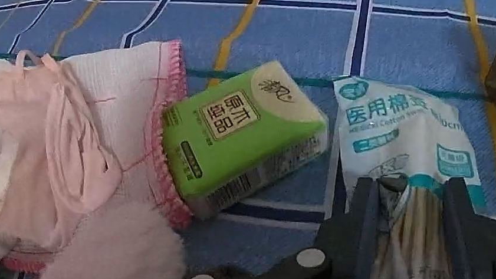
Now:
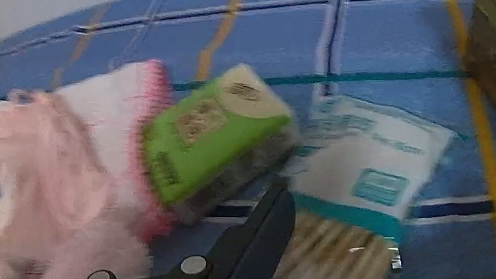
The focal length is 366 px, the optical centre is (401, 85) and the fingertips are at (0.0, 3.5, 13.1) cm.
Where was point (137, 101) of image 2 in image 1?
[157, 83]
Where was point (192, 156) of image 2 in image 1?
[219, 150]
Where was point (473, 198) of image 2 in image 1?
[493, 217]
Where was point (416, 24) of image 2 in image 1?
[441, 43]
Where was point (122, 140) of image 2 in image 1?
[136, 122]
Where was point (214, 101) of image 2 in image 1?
[244, 95]
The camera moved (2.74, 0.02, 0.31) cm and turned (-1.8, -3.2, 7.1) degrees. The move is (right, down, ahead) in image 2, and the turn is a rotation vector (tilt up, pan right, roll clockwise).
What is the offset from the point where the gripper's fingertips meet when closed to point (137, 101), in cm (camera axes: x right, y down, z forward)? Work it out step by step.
Match in image 1: (157, 83)
Lens distortion: too large to triangulate
Depth by eye ≈ 15.8 cm
Right of the camera ≈ -14.2 cm
Down from the camera ≈ 0.8 cm
From the fingertips = (right, down, depth) - fingertips = (-14.2, 0.8, 15.8) - (0.0, 3.5, 13.1) = (-14.2, -2.7, 2.7) cm
Would closing now pinch that exact spot? no
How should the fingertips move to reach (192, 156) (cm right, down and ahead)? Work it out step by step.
Match in image 1: (219, 150)
Lens distortion: too large to triangulate
Depth by eye ≈ 13.8 cm
Right of the camera ≈ -9.1 cm
Down from the camera ≈ 3.1 cm
From the fingertips = (right, down, depth) - fingertips = (-9.1, 3.1, 13.8) - (0.0, 3.5, 13.1) = (-9.1, -0.4, 0.7) cm
Would closing now pinch that exact spot? no
